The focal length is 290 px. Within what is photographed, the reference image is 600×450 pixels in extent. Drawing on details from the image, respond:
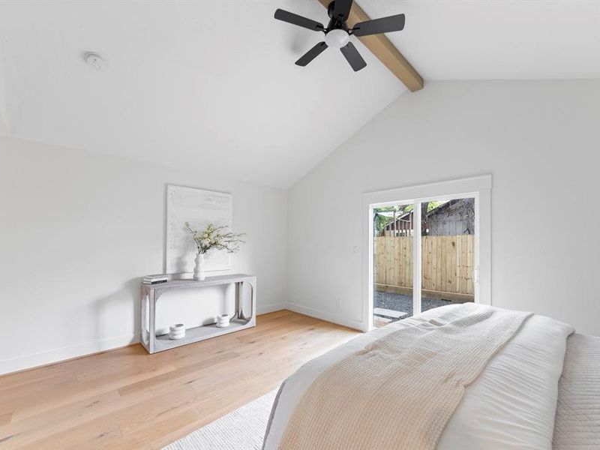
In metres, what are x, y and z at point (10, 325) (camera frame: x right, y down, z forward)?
(-2.66, 0.92, 2.65)

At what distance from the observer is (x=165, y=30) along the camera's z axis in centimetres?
222

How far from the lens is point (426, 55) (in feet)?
9.32

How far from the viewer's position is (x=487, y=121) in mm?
2944

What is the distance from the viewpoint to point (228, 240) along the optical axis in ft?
13.8

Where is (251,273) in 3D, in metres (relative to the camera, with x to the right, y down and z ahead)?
(-0.77, 0.77, 4.54)

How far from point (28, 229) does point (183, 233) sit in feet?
4.84

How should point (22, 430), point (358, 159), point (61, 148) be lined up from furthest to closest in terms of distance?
point (358, 159) > point (61, 148) > point (22, 430)

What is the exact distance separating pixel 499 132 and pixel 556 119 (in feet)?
1.41

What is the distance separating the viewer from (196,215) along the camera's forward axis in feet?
12.8

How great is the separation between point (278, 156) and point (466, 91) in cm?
243

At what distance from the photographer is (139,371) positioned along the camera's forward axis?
269 cm

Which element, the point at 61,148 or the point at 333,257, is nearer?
the point at 61,148

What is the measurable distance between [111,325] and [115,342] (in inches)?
7.7

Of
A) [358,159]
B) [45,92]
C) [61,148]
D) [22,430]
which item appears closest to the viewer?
[22,430]

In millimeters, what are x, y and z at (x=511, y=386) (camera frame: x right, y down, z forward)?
(766, 586, 1031)

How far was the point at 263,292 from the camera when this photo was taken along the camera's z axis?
4.71m

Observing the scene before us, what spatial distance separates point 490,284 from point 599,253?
851 mm

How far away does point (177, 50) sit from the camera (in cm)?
239

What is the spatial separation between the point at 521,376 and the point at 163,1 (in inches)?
117

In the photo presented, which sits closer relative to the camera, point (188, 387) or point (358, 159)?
point (188, 387)

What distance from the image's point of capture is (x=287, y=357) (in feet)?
9.97
